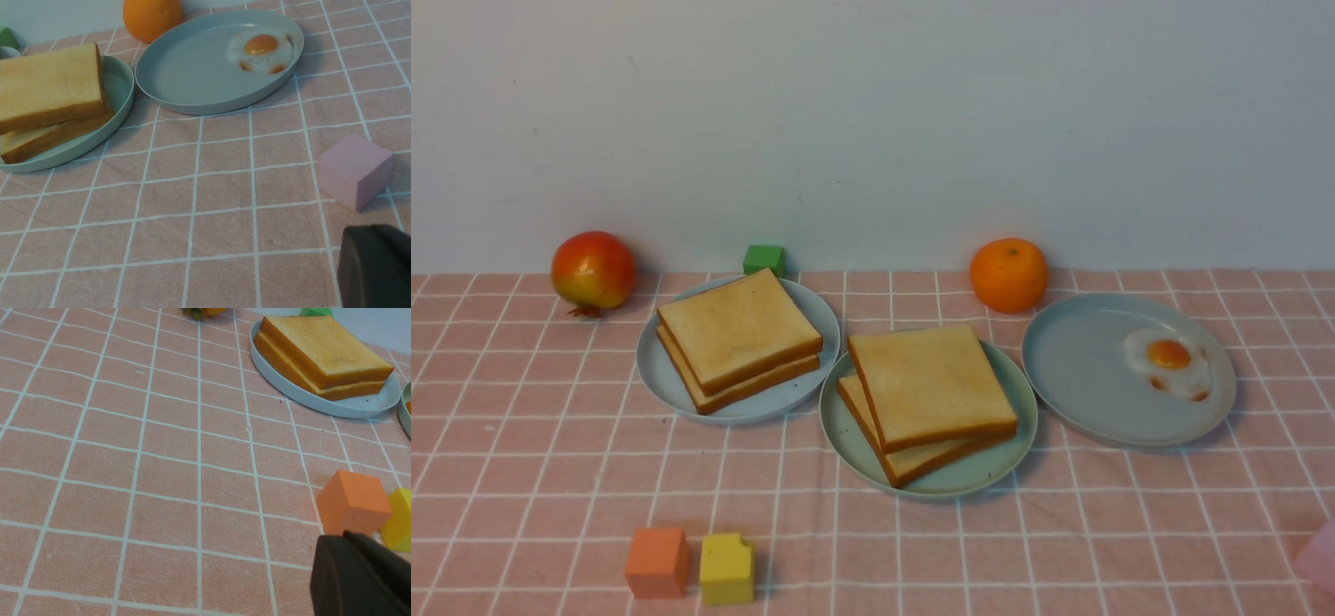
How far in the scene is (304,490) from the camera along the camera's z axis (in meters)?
0.347

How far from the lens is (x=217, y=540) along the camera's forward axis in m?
0.273

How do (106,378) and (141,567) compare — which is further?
(106,378)

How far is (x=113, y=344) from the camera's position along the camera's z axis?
40.9 cm

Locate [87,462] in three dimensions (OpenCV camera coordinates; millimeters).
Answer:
(-87, 1, 283)

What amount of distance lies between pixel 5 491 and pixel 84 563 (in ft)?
0.235

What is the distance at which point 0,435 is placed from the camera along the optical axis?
0.892 feet

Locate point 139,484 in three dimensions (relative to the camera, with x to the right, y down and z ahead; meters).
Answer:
(-0.049, 0.016, 0.285)

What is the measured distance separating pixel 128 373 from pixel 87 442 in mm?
112

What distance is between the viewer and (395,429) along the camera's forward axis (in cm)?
48.5

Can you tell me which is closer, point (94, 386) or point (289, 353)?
point (94, 386)

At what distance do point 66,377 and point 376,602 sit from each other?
0.327m

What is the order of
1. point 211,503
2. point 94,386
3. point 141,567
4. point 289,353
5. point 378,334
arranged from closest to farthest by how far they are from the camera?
point 141,567 → point 211,503 → point 94,386 → point 289,353 → point 378,334

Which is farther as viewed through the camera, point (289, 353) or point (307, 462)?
point (289, 353)

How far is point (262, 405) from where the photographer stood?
0.423 meters

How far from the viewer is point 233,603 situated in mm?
243

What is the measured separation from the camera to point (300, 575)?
0.909ft

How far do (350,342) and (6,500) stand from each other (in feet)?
1.383

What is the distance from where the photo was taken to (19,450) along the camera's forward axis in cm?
26.8

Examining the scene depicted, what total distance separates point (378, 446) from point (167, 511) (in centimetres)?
28.3

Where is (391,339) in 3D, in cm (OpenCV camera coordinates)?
(27.4, -18.1, 58.5)

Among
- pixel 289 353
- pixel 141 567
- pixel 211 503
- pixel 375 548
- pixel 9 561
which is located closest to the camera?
pixel 375 548

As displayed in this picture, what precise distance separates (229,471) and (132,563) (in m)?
0.126
